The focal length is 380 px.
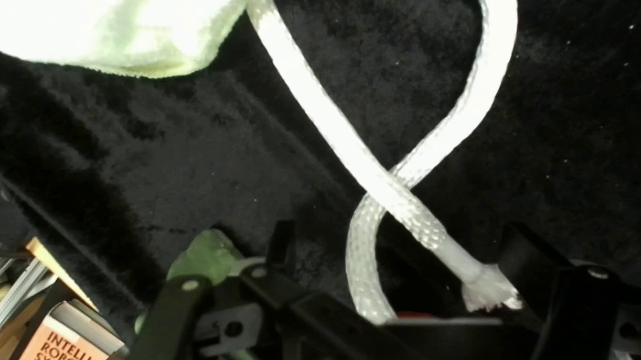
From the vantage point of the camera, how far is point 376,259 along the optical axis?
7.91 inches

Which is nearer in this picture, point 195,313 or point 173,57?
point 195,313

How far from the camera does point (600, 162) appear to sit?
6.98 inches

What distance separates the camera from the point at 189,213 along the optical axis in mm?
209

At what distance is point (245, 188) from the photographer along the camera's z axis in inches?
7.94

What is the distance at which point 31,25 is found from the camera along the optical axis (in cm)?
13.9

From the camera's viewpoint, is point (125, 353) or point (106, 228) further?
point (125, 353)

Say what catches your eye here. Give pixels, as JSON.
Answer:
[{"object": "white rope", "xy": [330, 111]}]

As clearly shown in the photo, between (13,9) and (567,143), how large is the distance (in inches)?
9.01

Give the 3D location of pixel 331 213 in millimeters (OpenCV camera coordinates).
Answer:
(6, 17, 199)

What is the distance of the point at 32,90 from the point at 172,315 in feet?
0.565

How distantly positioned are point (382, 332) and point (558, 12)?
16.3 cm

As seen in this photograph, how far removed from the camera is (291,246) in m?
0.137

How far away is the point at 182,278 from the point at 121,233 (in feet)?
0.411

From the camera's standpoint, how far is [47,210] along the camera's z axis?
19.3cm

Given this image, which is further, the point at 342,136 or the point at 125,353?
the point at 125,353

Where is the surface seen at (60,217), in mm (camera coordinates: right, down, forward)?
(-131, 19, 196)

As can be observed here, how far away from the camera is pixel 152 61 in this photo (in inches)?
6.32
